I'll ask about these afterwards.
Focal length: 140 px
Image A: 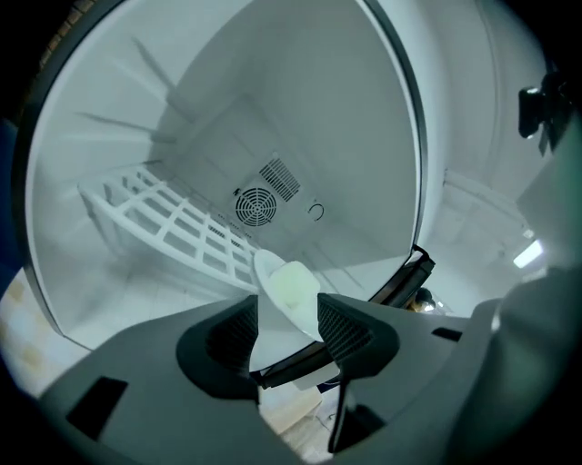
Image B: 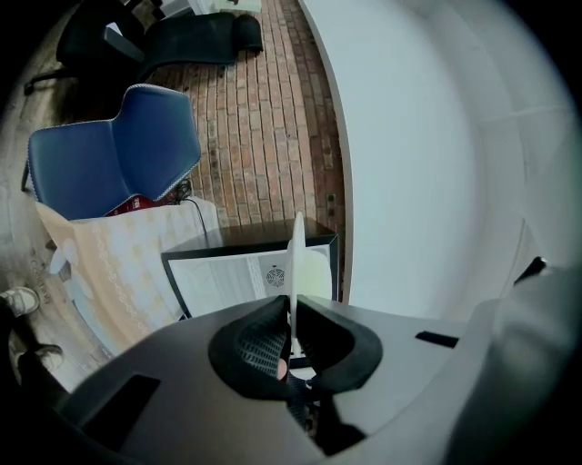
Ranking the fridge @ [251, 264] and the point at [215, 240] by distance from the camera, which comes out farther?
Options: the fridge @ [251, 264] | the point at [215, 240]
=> the fridge @ [251, 264]
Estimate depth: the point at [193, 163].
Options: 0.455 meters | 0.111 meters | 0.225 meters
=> 0.455 meters
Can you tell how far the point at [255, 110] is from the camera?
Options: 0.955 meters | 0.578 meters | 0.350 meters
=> 0.578 meters
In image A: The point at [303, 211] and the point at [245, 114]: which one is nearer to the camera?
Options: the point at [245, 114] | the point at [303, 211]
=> the point at [245, 114]
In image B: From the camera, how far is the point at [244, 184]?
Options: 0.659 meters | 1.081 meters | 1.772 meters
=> 0.659 meters
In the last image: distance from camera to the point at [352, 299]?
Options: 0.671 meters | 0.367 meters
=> 0.671 meters
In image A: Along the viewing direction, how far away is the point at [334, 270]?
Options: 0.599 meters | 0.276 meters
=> 0.276 meters
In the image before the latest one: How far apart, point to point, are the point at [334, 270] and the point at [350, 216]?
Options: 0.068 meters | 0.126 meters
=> 0.126 meters
